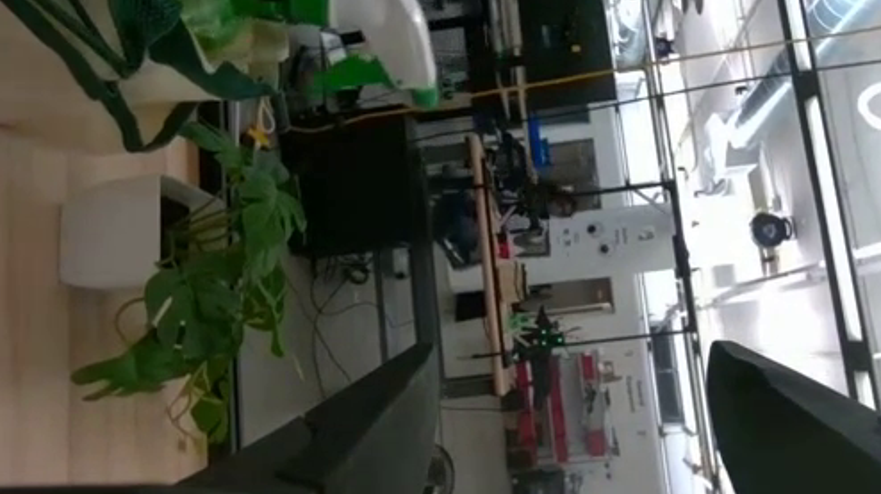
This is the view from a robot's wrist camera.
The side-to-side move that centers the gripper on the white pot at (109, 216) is 0.245 meters to the left.
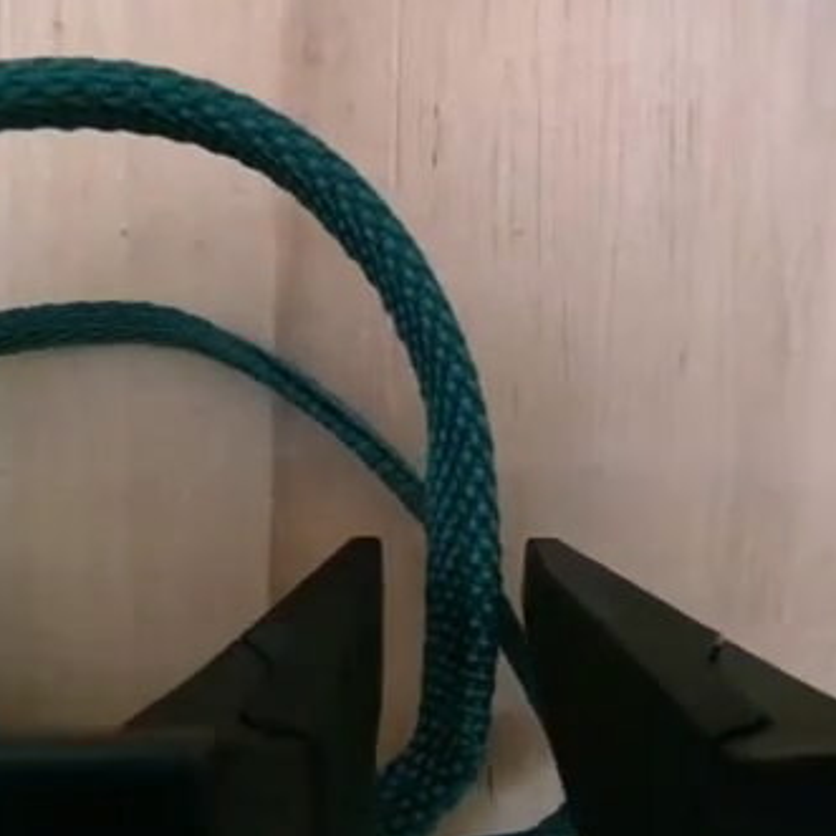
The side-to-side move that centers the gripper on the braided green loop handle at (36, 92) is 0.050 meters to the left.
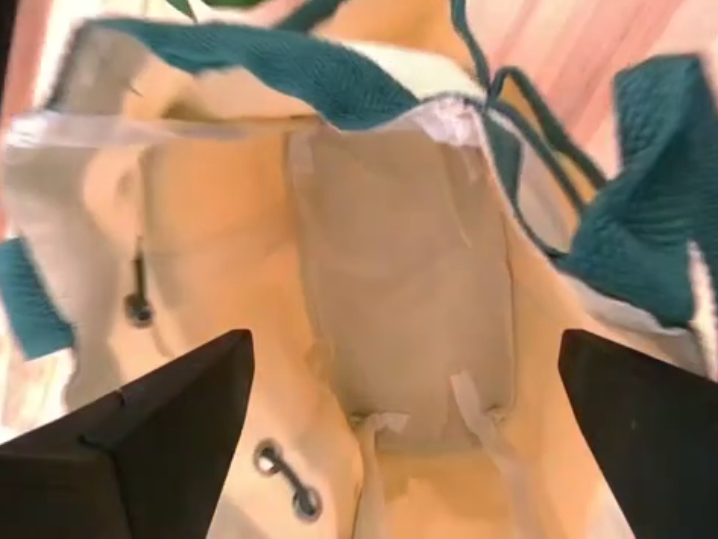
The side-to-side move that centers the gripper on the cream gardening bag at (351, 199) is 0.018 meters to the left.
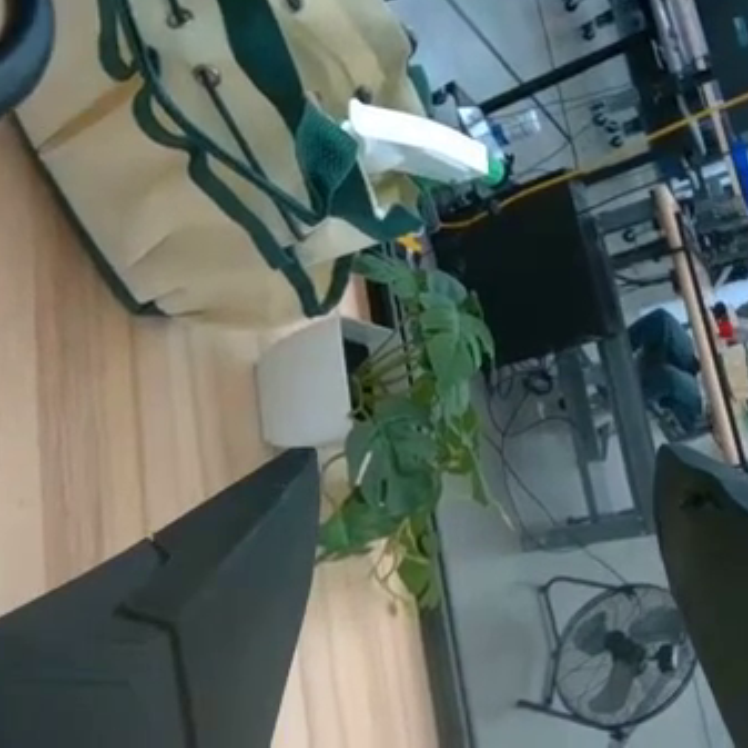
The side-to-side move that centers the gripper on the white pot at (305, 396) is 0.074 meters to the left.
